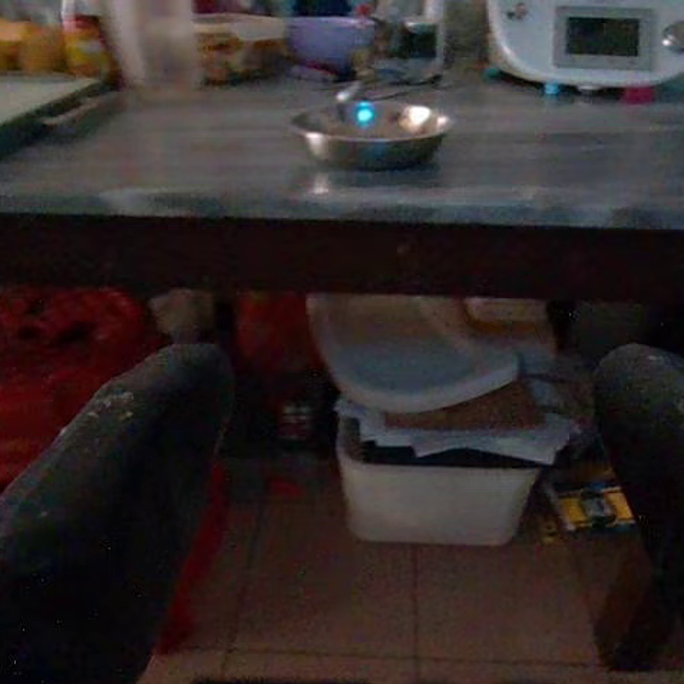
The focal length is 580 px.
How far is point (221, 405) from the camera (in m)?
0.095
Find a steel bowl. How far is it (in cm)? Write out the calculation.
Pixel: (407, 142)
Edge pixels: (300, 135), (443, 135)
Span in pixels = 443 - 300 = 143 px
Actual span ≈ 11.4 cm
Distance = focal length * actual span / span in pixels = 580 * 11.4 / 143 = 46.2 cm
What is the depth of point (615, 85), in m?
0.744
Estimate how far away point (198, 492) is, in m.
0.084
